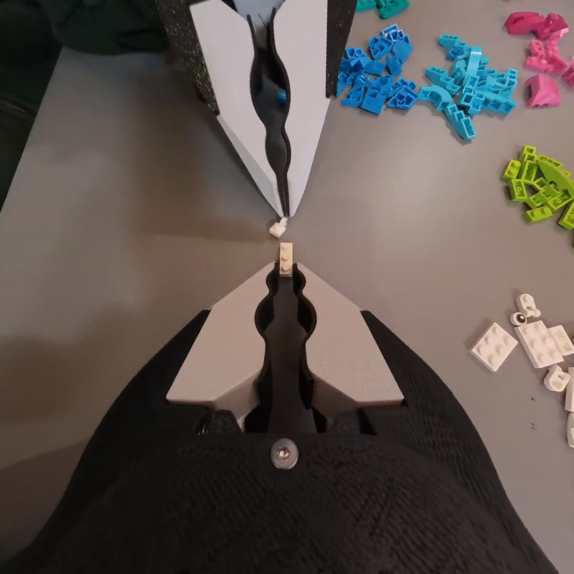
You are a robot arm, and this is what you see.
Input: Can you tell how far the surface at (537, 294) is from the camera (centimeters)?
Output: Close to 15.3 cm.
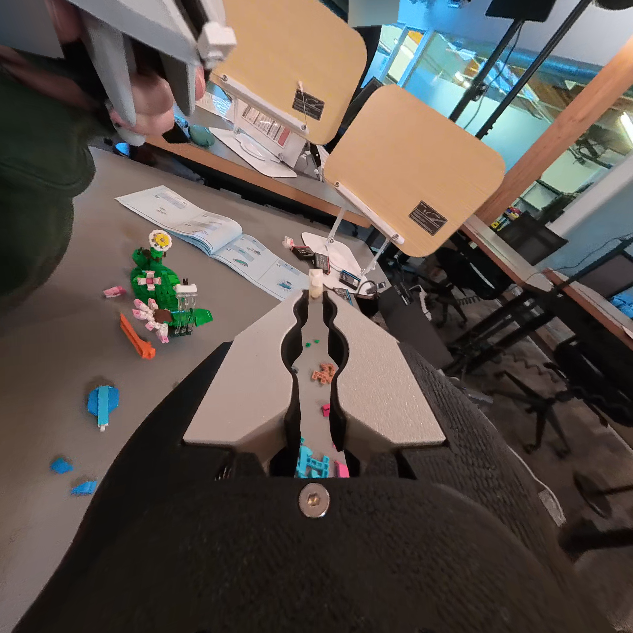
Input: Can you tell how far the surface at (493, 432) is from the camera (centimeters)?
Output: Close to 6.6 cm.
